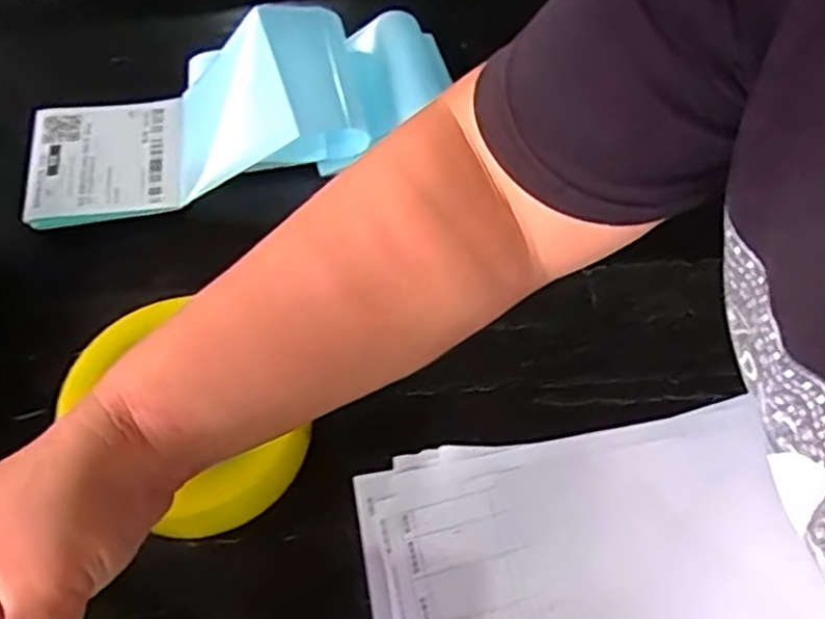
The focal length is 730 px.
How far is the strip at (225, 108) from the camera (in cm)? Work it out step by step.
Edges: (28, 154), (443, 60)
True size ~ 29.1 cm
Apparent size = sqrt((443 - 28)**2 + (154 - 60)**2) = 426 px
Distance from the camera = focal length * true size / apparent size = 730 * 29.1 / 426 = 49.9 cm
